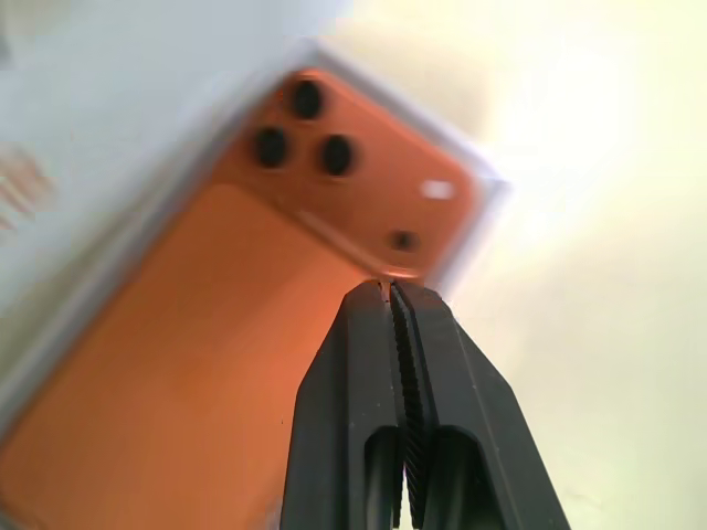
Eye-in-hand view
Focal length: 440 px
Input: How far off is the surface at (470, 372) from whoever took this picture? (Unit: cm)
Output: About 6.5 cm from the camera.
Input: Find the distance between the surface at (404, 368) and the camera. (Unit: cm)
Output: The surface at (404, 368) sits about 6.9 cm away.
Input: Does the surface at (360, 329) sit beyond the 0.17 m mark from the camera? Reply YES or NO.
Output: NO
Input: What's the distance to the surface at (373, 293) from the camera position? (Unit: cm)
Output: Somewhere near 8.2 cm.
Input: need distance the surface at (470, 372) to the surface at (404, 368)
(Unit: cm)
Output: It comes to 1.0 cm.
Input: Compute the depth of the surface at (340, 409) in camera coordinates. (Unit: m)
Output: Approximately 0.061 m.
